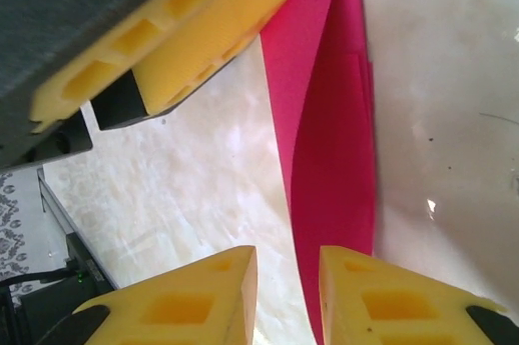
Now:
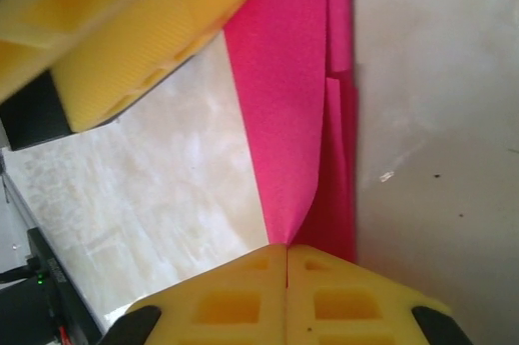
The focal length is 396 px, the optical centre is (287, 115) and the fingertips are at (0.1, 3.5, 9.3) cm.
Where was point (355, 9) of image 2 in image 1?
[365, 15]
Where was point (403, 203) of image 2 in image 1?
[406, 162]
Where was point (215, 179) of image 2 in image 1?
[253, 163]
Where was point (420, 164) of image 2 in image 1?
[419, 130]
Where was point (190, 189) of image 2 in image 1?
[231, 175]
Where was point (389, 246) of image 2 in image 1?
[397, 198]
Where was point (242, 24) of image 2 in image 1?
[275, 29]
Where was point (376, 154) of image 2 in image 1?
[385, 125]
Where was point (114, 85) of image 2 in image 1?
[179, 77]
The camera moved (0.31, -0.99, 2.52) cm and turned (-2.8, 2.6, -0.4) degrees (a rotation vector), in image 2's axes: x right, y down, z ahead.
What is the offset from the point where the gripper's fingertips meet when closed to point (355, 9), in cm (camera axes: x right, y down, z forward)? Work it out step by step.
In image 1: (365, 15)
Lens distortion: small, but the shift is too small to rely on once the turn is undone
Depth by eye ≈ 7.7 cm
Right of the camera = (x − centre x) × depth ÷ focal length = (355 − 287) × 7.7 ÷ 396 = 1.3 cm
Down from the camera = (y − centre y) × depth ÷ focal length = (9 − 115) × 7.7 ÷ 396 = -2.1 cm
From the fingertips = (right, down, depth) − fingertips = (1.3, -2.1, 7.7) − (0.1, 3.5, 9.3) = (1.2, -5.6, -1.6) cm
If I closed now, would that point be between the fingertips? no
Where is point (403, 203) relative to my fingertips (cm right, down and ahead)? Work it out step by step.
In image 1: (406, 162)
Lens distortion: small
With the camera's turn undone = (406, 162) rotated by (2.8, -2.6, 0.4) degrees = (386, 143)
Disparity in y = 143 − 203 = -60 px
Pixels from centre = 143 − 115 = 28 px
Depth = (focal length × move down − pixels from centre × move ahead) ÷ disparity = (396 × (-0.99) − 28 × 2.52) ÷ (-60) = (-392.04 − 70.56) ÷ (-60) = -462.6 ÷ (-60) = 7.7 cm
Right of the camera = (x − centre x) × depth ÷ focal length = (403 − 287) × 7.7 ÷ 396 = 2.3 cm
Down from the camera = (y − centre y) × depth ÷ focal length = (203 − 115) × 7.7 ÷ 396 = 1.7 cm
From the fingertips = (right, down, depth) − fingertips = (2.3, 1.7, 7.7) − (0.1, 3.5, 9.3) = (2.2, -1.8, -1.6) cm
If I closed now, would that point be between the fingertips? no
